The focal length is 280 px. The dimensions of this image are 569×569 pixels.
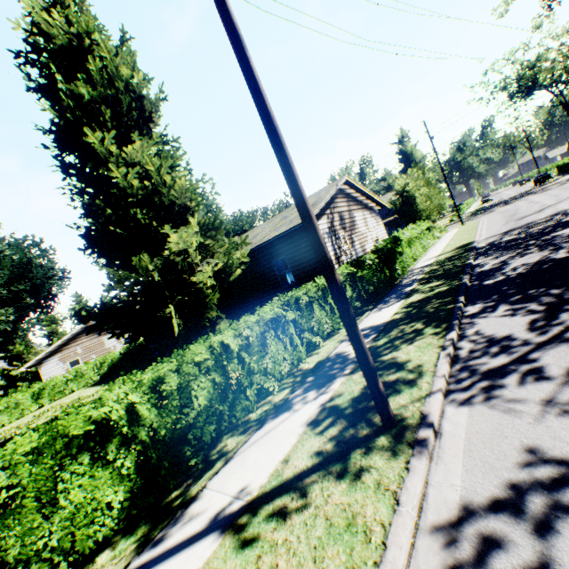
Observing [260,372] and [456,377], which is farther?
[260,372]

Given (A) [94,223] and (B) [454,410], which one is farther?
(A) [94,223]

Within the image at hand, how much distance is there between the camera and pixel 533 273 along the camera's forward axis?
8383 mm

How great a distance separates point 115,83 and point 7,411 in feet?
79.0

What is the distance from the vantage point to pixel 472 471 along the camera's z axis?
10.3 feet

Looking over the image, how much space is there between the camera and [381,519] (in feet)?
9.53

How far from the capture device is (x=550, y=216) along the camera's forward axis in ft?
53.0

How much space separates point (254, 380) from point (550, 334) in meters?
5.89

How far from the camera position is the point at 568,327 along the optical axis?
5055 mm

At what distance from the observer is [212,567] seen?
10.3 ft

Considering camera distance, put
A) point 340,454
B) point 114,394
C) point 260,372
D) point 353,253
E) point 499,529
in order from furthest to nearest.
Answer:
point 353,253, point 260,372, point 114,394, point 340,454, point 499,529

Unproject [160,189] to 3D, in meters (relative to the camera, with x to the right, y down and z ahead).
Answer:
(-6.25, -4.77, 14.34)

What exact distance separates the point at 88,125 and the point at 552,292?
17.4 m

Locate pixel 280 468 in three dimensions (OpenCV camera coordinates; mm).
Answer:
(-60, 2768, 4289)

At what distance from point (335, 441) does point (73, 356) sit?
106 ft

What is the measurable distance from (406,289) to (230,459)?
33.0 feet

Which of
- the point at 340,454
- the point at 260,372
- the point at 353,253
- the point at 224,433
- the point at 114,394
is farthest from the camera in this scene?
the point at 353,253

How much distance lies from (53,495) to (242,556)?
8.93 ft

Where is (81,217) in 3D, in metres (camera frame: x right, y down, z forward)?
(-9.91, -3.27, 13.88)

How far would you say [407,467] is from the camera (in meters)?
3.40

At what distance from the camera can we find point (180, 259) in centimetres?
1414

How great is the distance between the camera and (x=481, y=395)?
4.28 m

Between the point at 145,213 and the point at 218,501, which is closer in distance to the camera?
the point at 218,501
